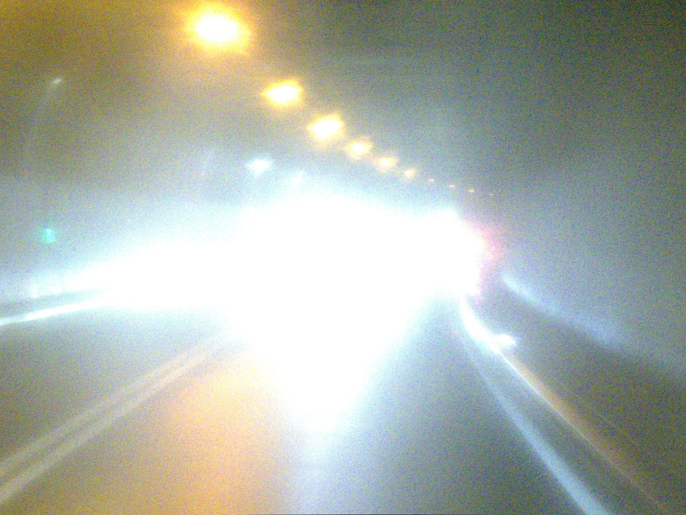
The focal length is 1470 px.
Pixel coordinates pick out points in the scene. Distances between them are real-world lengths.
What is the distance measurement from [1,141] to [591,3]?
13.5m

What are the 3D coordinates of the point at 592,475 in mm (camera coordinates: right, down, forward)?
(1509, 1307, 8868)

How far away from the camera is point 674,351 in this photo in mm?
14448

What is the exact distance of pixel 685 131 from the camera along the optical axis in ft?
47.9

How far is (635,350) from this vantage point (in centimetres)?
1647

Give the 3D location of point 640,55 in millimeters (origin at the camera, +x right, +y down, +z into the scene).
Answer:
(3268, -2206, 16104)

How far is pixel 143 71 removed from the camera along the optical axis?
103 ft

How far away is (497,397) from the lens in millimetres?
13901

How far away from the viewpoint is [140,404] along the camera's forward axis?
13.1m

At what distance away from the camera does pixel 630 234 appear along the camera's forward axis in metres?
18.1

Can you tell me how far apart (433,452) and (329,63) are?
2089 centimetres

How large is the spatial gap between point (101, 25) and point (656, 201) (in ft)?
38.5

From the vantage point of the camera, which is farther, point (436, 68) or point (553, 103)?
point (436, 68)

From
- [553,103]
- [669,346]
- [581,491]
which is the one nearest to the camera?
[581,491]

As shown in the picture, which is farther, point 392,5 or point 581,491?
point 392,5

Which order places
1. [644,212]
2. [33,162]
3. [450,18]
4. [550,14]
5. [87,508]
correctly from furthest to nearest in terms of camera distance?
[33,162] > [450,18] > [550,14] > [644,212] > [87,508]

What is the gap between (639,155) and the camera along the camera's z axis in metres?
17.1

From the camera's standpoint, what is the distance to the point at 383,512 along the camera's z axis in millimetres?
8398

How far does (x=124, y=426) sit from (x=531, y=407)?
379 cm

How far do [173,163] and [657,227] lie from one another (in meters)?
29.2

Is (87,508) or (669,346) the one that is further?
(669,346)

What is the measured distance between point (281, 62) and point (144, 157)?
1125 cm

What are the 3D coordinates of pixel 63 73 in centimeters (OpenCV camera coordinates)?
(-545, -356, 2863)
